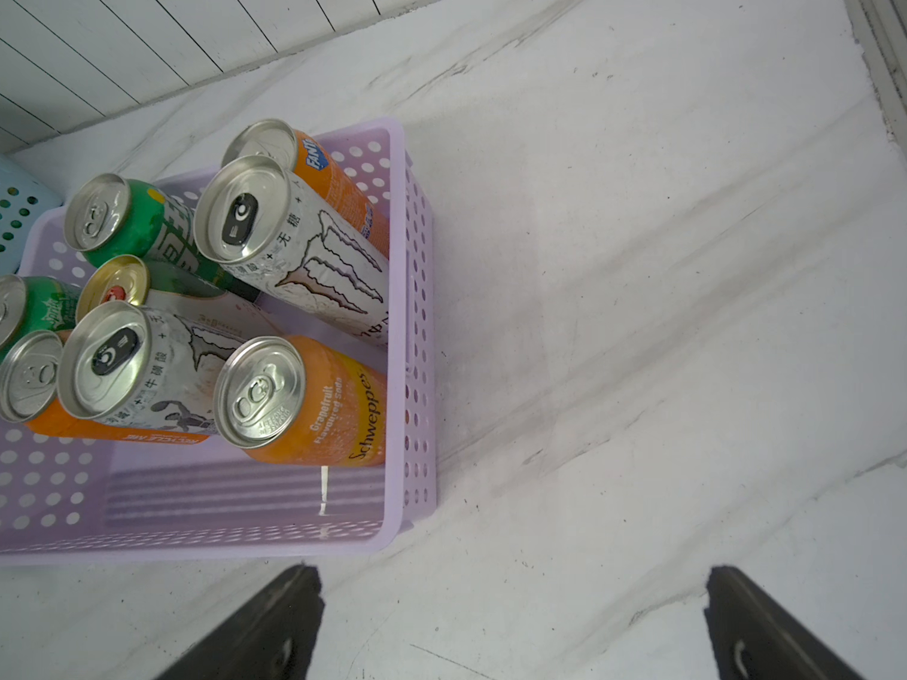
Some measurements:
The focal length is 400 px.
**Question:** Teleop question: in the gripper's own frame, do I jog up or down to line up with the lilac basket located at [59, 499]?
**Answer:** For pointing at the lilac basket located at [59, 499], the required vertical shift in the gripper's own frame is down.

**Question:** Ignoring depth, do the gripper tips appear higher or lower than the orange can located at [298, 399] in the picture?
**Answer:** The gripper tips are lower in the picture.

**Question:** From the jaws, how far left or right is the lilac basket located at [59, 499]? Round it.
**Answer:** 36cm left to line up with the lilac basket located at [59, 499].

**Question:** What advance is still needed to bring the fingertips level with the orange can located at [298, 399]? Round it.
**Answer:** 11cm more.

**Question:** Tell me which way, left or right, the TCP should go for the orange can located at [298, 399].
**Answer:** Left, that's it.

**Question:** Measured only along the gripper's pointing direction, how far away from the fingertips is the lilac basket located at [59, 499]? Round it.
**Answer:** About 17cm along the axis.

